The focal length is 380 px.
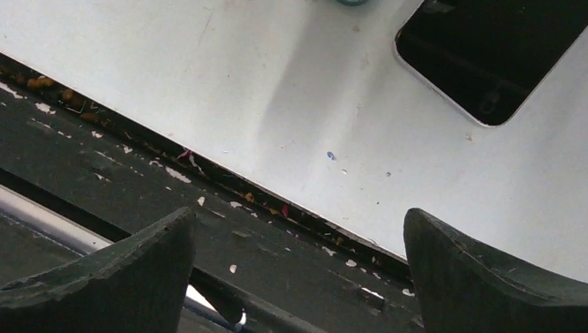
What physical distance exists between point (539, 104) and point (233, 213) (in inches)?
6.54

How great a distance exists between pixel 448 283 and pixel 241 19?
0.518ft

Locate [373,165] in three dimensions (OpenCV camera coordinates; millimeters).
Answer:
(41, 0, 195)

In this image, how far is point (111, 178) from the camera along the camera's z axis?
19.9 cm

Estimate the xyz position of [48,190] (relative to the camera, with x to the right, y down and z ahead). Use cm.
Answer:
(-12.9, 1.3, 20.0)

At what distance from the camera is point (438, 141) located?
0.19 metres

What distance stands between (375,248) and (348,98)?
0.259ft

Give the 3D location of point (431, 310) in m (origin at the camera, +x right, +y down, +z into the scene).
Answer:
(0.044, 0.046, 0.119)

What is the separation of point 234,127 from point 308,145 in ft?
0.13

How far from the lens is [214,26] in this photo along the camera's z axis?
0.20 meters

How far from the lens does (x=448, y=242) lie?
0.346 feet

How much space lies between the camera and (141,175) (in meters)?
0.20

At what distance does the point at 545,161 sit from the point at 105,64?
233mm

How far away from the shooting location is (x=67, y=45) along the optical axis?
201mm

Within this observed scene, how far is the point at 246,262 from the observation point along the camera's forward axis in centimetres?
19.7

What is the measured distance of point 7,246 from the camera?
19.8 cm

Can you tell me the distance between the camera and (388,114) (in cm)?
19.4

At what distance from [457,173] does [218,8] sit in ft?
0.49
